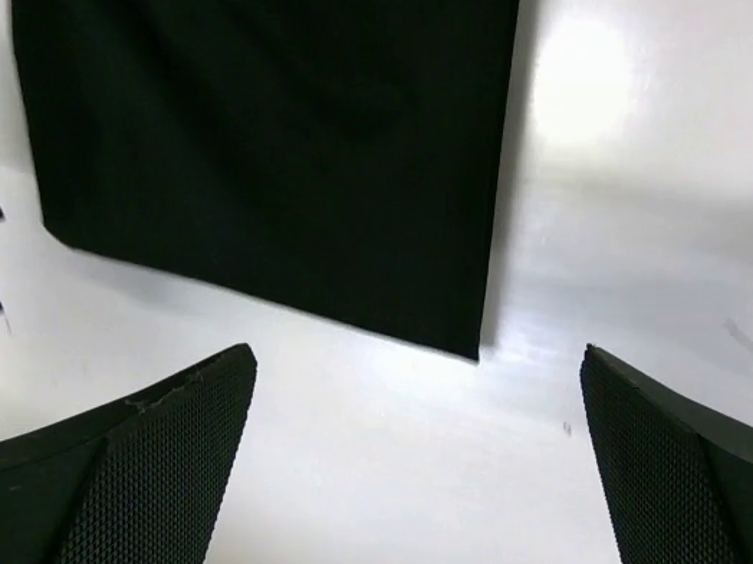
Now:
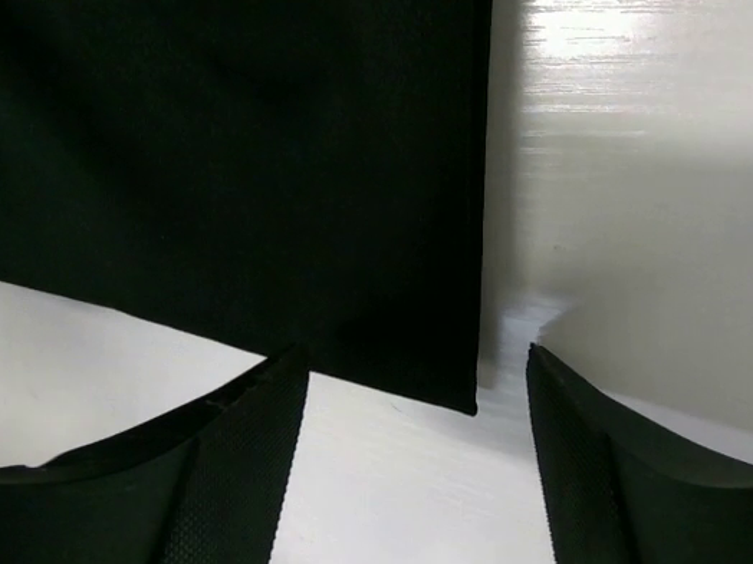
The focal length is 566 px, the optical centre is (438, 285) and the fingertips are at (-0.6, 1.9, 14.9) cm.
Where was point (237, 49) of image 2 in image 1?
[339, 92]
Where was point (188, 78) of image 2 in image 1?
[298, 108]
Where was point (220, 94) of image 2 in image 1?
[320, 121]
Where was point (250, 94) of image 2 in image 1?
[342, 123]
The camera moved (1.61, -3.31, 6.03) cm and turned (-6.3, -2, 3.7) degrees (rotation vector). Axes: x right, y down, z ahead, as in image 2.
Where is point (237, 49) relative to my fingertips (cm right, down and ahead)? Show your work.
Match in image 1: (339, 92)
Lens distortion: small
Corrected for the turn = (339, 92) rotated by (6.3, 2, -3.7) degrees = (341, 28)
Disparity in x = 341 - 237 = 104 px
Pixels from centre = 341 - 438 = -97 px
Depth = (focal length * move right - pixels from centre * move ahead) / disparity = (566 * 1.61 - (-97) * 6.03) / 104 = (911.26 - (-584.91)) / 104 = 1496.17 / 104 = 14.4 cm
Right of the camera = (x - centre x) * depth / focal length = (237 - 438) * 14.4 / 566 = -5.1 cm
Down from the camera = (y - centre y) * depth / focal length = (49 - 285) * 14.4 / 566 = -6.0 cm
Offset = (right, down, depth) - fingertips = (-5.1, -6.0, 14.4) - (-0.6, 1.9, 14.9) = (-4.5, -7.9, -0.5) cm
Would closing now pinch that exact spot? no
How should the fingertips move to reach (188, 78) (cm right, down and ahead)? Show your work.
Match in image 1: (298, 108)
Lens distortion: small
Corrected for the turn = (298, 108) rotated by (6.3, 2, -3.7) degrees = (300, 48)
Disparity in x = 300 - 188 = 112 px
Pixels from centre = 300 - 438 = -138 px
Depth = (focal length * move right - pixels from centre * move ahead) / disparity = (566 * 1.61 - (-138) * 6.03) / 112 = (911.26 - (-832.14)) / 112 = 1743.4 / 112 = 15.6 cm
Right of the camera = (x - centre x) * depth / focal length = (188 - 438) * 15.6 / 566 = -6.9 cm
Down from the camera = (y - centre y) * depth / focal length = (78 - 285) * 15.6 / 566 = -5.7 cm
Offset = (right, down, depth) - fingertips = (-6.9, -5.7, 15.6) - (-0.6, 1.9, 14.9) = (-6.3, -7.6, 0.7) cm
Would closing now pinch that exact spot? no
